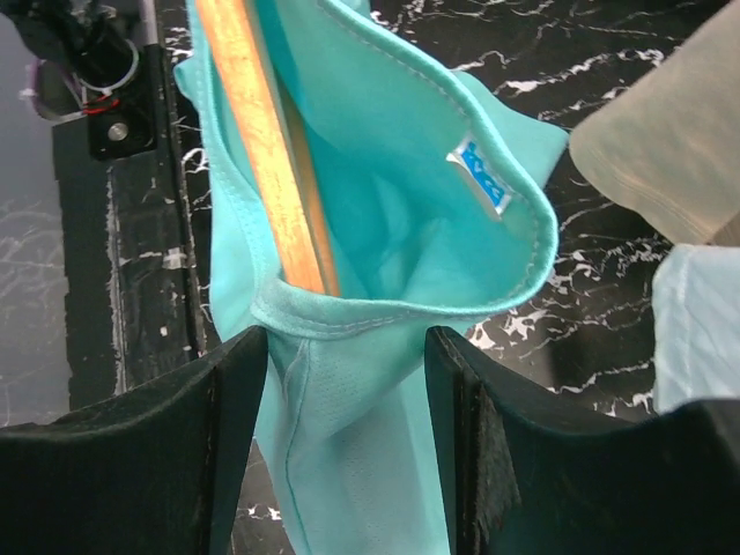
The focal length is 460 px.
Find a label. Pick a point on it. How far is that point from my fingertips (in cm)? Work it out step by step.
Where the fingertips would meet: pixel (346, 333), depth ≈ 14.9 cm
Label: pixel (494, 195), depth ≈ 13.2 cm
Ahead = object depth - fingertip depth = 13.2 - 14.9 = -1.7 cm
Right of the fingertips ≈ 4.4 cm
Down from the fingertips ≈ -4.2 cm
Total distance = √(ahead² + right² + down²) = √((-1.7)² + 4.4² + (-4.2)²) = 6.3 cm
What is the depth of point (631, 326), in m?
0.379
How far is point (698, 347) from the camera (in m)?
0.209
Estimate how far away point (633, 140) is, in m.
0.233
